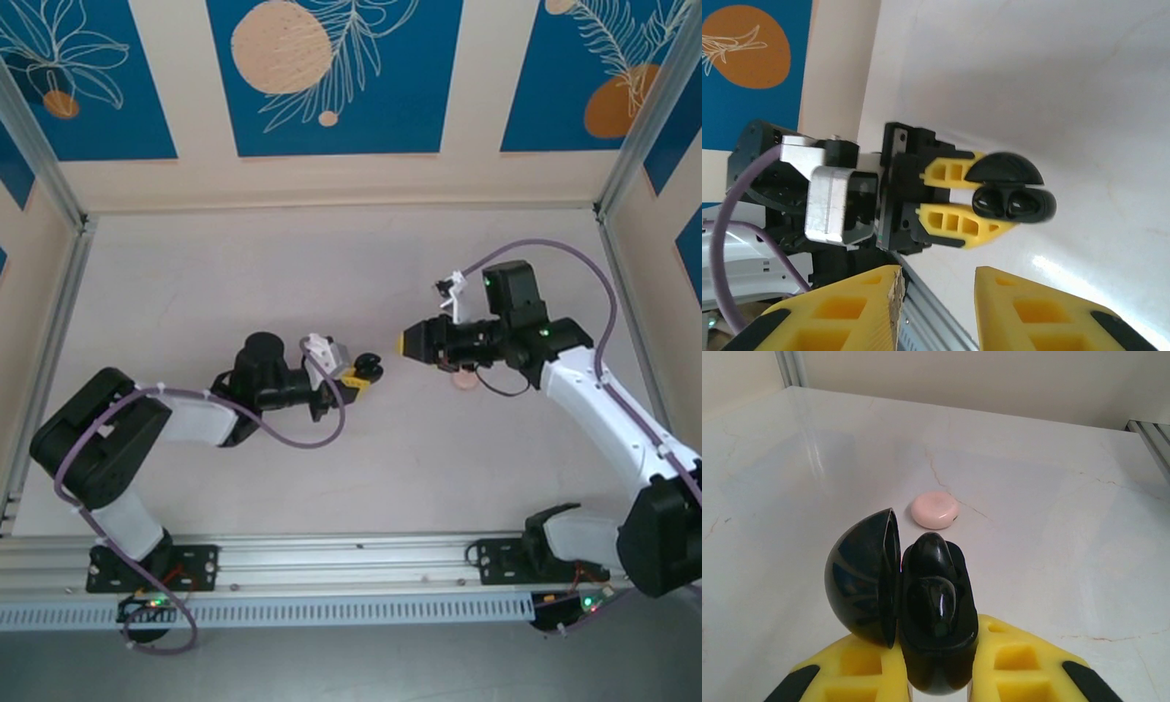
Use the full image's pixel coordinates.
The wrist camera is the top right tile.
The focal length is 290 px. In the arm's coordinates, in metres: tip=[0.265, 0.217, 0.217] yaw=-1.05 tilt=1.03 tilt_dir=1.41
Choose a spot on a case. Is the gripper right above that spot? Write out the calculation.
Case: at (1045, 208)
Spot straight below the gripper: (1150, 239)
Offset right in the picture ≈ -0.010 m
Offset up in the picture ≈ 0.023 m
Picture right, in the arm's axes = (cos(yaw), sin(yaw)) = (cos(-1.05), sin(-1.05)) = (0.498, -0.867)
Picture up, in the arm's axes = (-sin(yaw), cos(yaw)) = (0.867, 0.498)
Move = offset right × picture right + offset up × picture up = -0.010 × (0.498, -0.867) + 0.023 × (0.867, 0.498) = (0.015, 0.020) m
Target = tip + move = (0.265, 0.217) + (0.015, 0.020) = (0.280, 0.237) m
Distance to move = √(0.015² + 0.020²) = 0.025 m
Lined up (within 0.02 m)? 0.025 ≥ 0.02, so no
